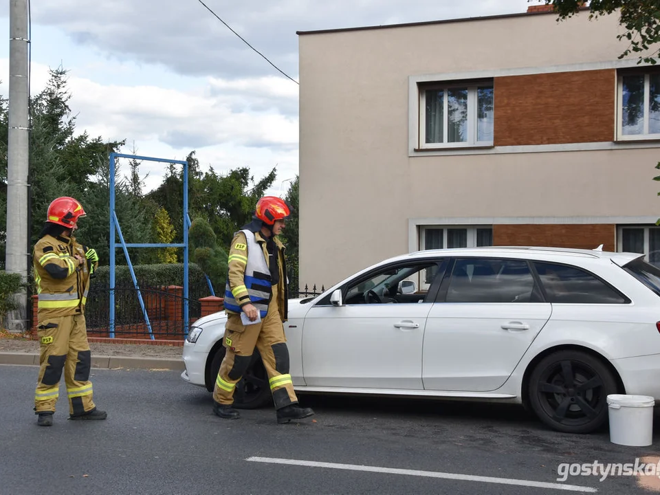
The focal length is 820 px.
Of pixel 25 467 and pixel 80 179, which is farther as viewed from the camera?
pixel 80 179

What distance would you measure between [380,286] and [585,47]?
317 inches

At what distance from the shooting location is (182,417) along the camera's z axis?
24.6 feet

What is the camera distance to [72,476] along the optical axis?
556 cm

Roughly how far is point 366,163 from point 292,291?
8.86ft

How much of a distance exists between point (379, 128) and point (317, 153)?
4.23 ft

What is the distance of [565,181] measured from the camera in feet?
45.5

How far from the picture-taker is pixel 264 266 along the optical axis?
7145mm

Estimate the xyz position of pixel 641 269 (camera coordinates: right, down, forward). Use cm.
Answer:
(263, 19, 694)

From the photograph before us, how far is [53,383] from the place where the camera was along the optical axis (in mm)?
7027

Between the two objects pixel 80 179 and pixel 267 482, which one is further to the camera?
pixel 80 179

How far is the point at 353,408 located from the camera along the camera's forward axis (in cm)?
792

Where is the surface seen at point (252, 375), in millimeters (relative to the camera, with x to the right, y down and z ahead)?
(-727, 1199, 7698)

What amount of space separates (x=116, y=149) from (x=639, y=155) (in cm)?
1824

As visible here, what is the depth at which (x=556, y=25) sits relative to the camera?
13.8m

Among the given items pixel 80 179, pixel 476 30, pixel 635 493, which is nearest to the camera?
pixel 635 493

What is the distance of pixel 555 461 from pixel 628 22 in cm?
579

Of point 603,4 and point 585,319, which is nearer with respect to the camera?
point 585,319

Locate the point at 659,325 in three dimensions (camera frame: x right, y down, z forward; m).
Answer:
(2.57, 0.61, 6.40)

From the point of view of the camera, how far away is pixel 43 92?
24.6 meters

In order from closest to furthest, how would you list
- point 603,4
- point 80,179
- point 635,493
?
point 635,493
point 603,4
point 80,179

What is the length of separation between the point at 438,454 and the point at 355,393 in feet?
4.33

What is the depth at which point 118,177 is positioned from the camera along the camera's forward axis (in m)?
23.3
